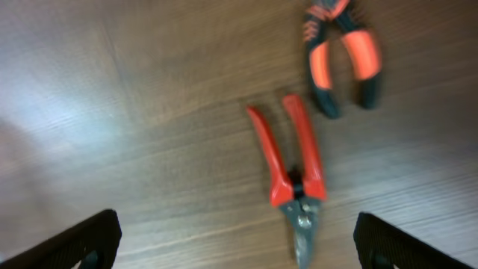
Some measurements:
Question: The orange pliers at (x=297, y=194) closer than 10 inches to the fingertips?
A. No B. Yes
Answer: B. Yes

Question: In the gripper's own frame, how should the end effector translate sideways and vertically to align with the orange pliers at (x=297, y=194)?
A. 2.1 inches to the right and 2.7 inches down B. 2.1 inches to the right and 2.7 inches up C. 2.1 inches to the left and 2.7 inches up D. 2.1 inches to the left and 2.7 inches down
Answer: A. 2.1 inches to the right and 2.7 inches down

